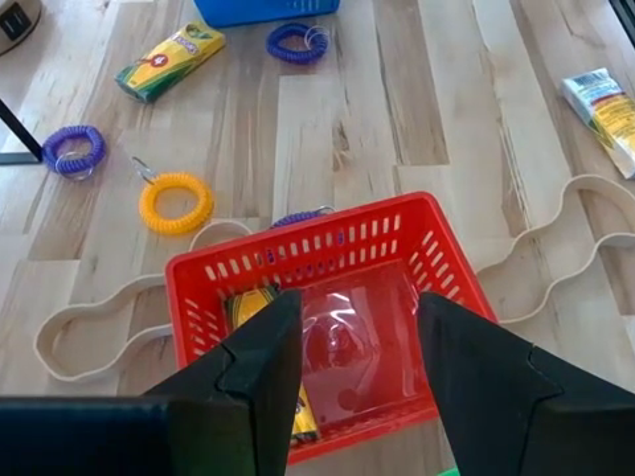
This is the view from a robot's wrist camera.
grip width for the yellow packet at column 180, row 53 - 38 millimeters.
the red basket depth - 269 millimeters.
dist the red basket at column 380, row 246 to the yellow packet at column 180, row 53 - 249 millimeters.
